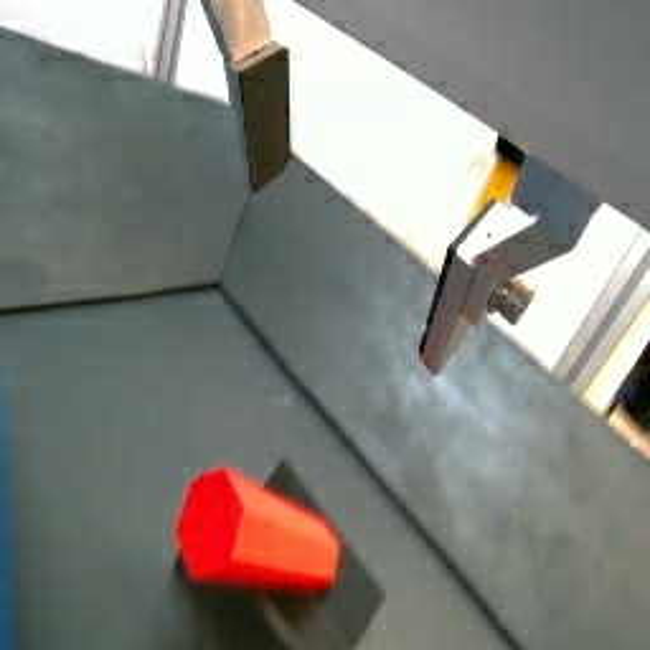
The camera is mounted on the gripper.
camera-to-dark fixture at (x=341, y=600) distance: 31 cm
camera-to-spot at pixel (x=526, y=186) distance: 9 cm
camera-to-spot at pixel (x=549, y=366) distance: 54 cm
camera-to-spot at pixel (x=402, y=232) distance: 64 cm
camera-to-spot at pixel (x=473, y=262) distance: 10 cm
camera-to-spot at pixel (x=138, y=552) distance: 29 cm
real distance the spot at pixel (x=509, y=272) to the dark fixture at (x=341, y=600): 28 cm
the spot at pixel (x=509, y=272) depth estimate: 9 cm
